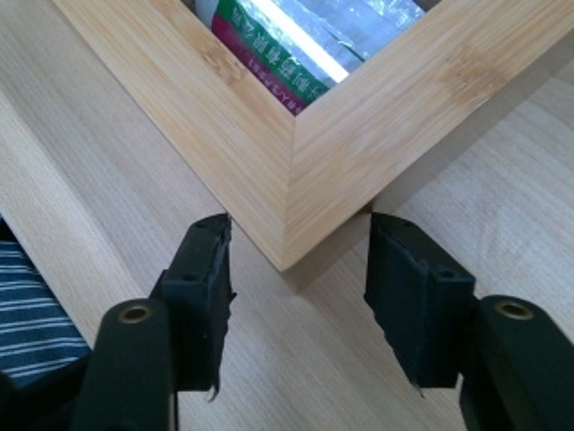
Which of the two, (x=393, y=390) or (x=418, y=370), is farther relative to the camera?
(x=393, y=390)

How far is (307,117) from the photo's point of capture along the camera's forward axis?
0.084m

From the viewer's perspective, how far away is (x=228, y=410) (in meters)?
0.148

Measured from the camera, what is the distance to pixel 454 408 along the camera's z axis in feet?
0.477

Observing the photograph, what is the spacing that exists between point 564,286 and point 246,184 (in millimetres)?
141

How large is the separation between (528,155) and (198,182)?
0.141 meters

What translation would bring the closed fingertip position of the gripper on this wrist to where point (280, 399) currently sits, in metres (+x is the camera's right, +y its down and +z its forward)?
(-0.005, 0.062, 0.036)

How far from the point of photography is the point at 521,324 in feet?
0.215

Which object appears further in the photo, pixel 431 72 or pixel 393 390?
pixel 393 390

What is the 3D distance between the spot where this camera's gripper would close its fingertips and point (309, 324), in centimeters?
5.5

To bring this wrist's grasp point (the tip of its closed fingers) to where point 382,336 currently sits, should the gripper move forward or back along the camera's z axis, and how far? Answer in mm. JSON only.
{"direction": "forward", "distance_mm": 40}

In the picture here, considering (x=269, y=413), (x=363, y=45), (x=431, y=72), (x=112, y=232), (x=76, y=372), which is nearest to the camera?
(x=76, y=372)

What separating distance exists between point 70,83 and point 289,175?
0.163 m

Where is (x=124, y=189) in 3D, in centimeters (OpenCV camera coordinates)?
(-7.4, -1.2, 17.2)

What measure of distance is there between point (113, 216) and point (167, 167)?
0.032 metres

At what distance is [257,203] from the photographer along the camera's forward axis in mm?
80

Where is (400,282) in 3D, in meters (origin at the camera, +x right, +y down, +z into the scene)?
(0.024, 0.014, 0.084)

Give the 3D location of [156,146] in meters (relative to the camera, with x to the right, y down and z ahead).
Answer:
(-0.060, -0.032, 0.177)

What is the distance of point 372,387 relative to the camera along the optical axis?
0.148 meters

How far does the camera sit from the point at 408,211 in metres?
0.165

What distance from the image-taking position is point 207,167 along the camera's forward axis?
8.2cm

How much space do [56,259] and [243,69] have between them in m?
0.132

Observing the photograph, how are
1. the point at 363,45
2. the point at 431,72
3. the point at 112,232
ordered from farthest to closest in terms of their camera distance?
the point at 112,232 → the point at 363,45 → the point at 431,72

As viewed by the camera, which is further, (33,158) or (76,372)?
(33,158)

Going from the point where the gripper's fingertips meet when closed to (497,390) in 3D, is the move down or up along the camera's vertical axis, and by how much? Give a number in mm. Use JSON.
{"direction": "down", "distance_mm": 18}

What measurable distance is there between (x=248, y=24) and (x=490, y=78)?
0.202ft

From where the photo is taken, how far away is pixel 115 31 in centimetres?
9.1
